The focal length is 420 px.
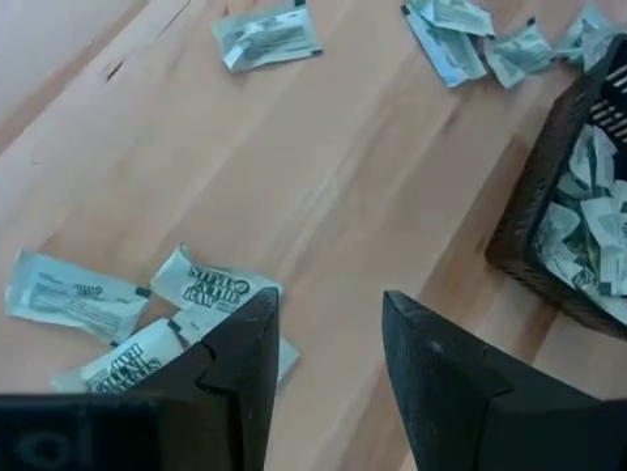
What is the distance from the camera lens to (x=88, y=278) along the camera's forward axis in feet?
0.643

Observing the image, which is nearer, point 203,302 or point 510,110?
point 203,302

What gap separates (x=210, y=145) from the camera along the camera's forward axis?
0.232 metres

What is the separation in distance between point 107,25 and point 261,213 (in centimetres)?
13.2

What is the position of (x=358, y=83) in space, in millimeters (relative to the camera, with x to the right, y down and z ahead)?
(27, -93, 262)

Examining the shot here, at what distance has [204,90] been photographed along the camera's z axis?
23.5 cm

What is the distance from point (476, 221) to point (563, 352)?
0.101m

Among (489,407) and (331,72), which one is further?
(331,72)

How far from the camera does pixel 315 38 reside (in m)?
0.258

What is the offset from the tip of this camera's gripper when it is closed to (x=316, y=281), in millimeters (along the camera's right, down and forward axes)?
(-4, 6, 127)

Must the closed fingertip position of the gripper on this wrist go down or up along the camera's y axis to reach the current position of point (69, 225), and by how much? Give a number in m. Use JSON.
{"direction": "up", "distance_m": 0.025}

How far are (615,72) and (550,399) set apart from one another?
292 mm

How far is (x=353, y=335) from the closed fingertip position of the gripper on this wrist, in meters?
0.134

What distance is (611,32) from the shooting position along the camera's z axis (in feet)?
1.041

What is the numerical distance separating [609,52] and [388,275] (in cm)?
18.2

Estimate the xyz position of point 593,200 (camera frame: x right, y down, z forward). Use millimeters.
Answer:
(170, -21, 261)

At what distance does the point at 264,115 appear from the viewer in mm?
243

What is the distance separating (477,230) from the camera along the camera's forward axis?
269 millimetres

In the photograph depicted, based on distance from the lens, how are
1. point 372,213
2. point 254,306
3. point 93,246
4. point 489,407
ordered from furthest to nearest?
point 372,213
point 93,246
point 254,306
point 489,407

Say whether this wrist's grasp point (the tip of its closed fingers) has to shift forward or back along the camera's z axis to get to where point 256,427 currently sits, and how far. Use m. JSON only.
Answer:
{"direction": "back", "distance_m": 0.035}

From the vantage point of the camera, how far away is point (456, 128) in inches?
10.86

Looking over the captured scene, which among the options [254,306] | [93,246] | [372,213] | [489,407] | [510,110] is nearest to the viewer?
[489,407]

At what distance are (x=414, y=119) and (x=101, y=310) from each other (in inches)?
8.27

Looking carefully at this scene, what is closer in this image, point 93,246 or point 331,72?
point 93,246

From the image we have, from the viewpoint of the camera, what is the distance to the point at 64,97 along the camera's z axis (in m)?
0.214

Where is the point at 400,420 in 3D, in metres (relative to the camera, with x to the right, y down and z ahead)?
(0.049, 0.104, 0.238)

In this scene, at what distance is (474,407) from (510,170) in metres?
0.251
